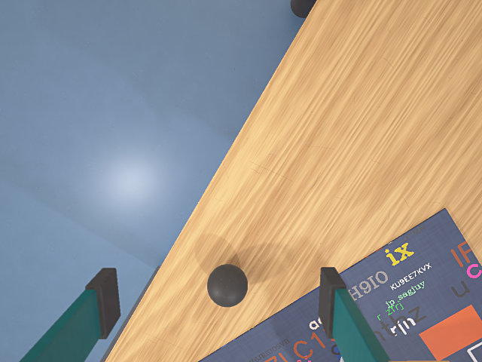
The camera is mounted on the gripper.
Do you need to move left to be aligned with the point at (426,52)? No
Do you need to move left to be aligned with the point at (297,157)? No
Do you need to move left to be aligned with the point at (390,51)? No
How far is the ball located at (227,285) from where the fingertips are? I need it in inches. 6.1
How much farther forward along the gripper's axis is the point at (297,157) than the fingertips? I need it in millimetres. 170
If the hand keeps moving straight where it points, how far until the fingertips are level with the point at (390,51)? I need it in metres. 0.168
